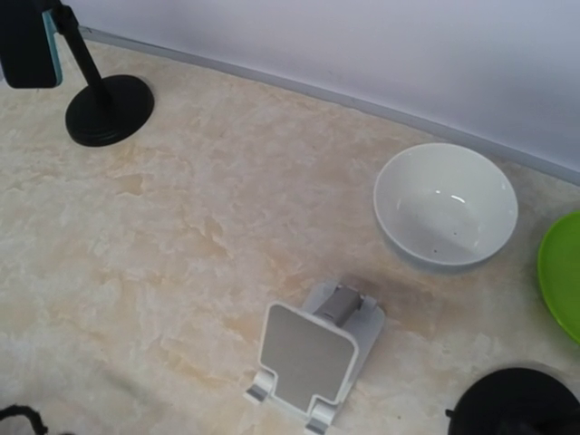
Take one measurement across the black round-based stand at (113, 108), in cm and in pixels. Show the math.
True size ~ 11.1 cm
Edge pixels: (68, 131), (150, 90)
Size in pixels = sqrt((150 - 68)**2 + (131 - 90)**2) = 92 px
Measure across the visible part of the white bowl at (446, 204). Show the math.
True size ~ 11.7 cm
Edge pixels: (376, 181), (514, 227)
Size in pixels = sqrt((514 - 376)**2 + (227 - 181)**2) = 145 px
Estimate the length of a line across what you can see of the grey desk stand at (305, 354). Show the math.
True size ~ 10.5 cm
Edge pixels: (280, 405), (342, 285)
Size in pixels = sqrt((342 - 280)**2 + (405 - 285)**2) = 135 px
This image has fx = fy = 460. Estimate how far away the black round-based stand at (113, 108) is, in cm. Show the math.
Depth = focal length * true size / size in pixels = 460 * 11.1 / 92 = 55.5 cm
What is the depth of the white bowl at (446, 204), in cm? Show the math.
Depth = focal length * true size / size in pixels = 460 * 11.7 / 145 = 37.1 cm
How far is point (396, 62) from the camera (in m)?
0.47
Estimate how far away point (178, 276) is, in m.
0.41
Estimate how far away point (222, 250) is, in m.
0.42
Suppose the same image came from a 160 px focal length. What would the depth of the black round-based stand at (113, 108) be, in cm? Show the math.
Depth = focal length * true size / size in pixels = 160 * 11.1 / 92 = 19.3 cm
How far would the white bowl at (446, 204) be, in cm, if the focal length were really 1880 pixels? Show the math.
Depth = focal length * true size / size in pixels = 1880 * 11.7 / 145 = 151.7 cm
